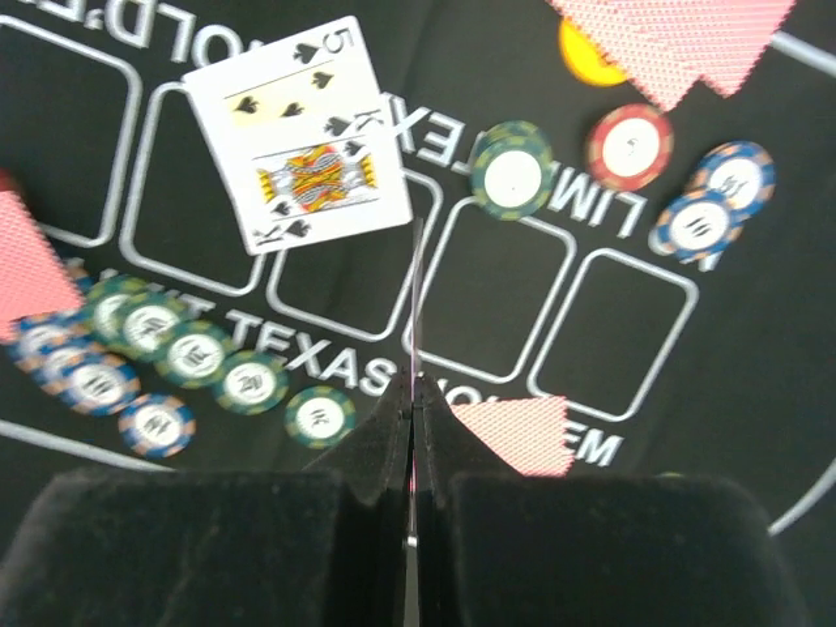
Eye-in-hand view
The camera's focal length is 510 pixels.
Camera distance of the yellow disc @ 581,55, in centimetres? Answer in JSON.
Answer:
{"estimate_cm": 24.9}
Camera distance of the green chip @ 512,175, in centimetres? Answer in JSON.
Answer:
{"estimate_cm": 25.1}
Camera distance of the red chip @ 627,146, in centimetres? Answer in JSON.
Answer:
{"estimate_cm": 24.9}
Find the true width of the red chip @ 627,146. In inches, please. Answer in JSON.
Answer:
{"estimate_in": 1.7}
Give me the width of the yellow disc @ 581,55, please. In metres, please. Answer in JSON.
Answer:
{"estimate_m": 0.016}
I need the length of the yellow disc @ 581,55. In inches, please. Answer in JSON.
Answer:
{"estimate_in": 1.4}
